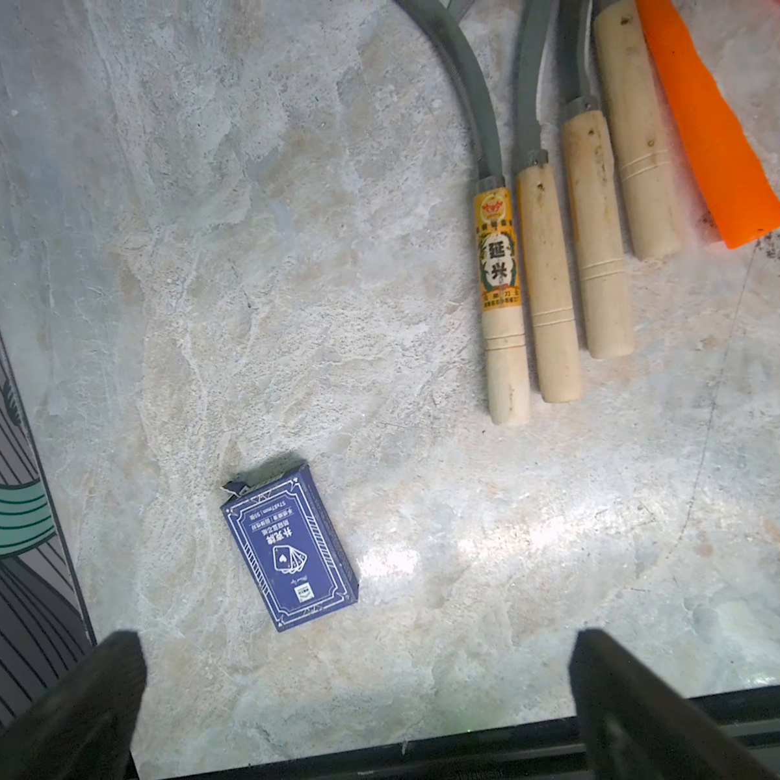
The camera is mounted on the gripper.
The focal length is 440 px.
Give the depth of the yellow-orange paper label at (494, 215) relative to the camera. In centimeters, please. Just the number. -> 25.0
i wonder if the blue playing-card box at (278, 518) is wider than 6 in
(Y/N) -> N
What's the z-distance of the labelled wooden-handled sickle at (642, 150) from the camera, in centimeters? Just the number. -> 23.7
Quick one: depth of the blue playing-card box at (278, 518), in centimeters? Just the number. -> 28.6
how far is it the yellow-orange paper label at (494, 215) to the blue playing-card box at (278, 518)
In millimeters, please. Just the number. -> 218
